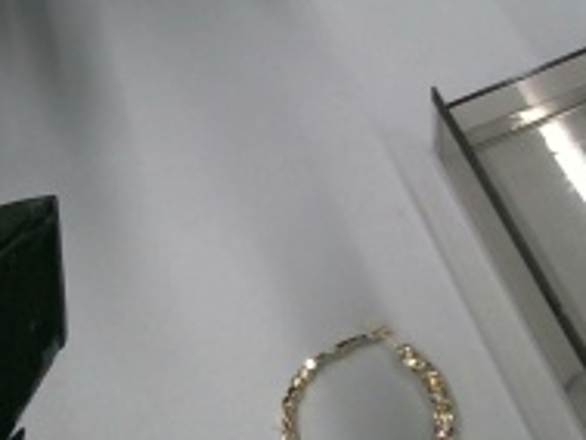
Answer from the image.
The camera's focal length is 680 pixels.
Pixel column 413, row 41 is less than 40 cm from camera, true?
a: No
b: Yes
b
Pixel column 252, row 314 is less than 10 cm from camera, true?
a: No
b: Yes
a
Pixel column 581, row 35 is less than 54 cm from camera, true?
a: Yes
b: No
a
Pixel column 491, row 364 is less than 12 cm from camera, true?
a: Yes
b: No
b
Pixel column 336, row 48 is less than 12 cm from camera, true?
a: Yes
b: No
b
Pixel column 503, row 4 is less than 10 cm from camera, true?
a: No
b: Yes
a
Compute the depth of pixel column 110, row 407 in camera coordinates.
a: 31.9 cm
b: 18.8 cm
b
Using depth, how far is pixel column 581, row 35 from pixel column 491, row 364?
a: 11.3 cm
b: 5.5 cm
a
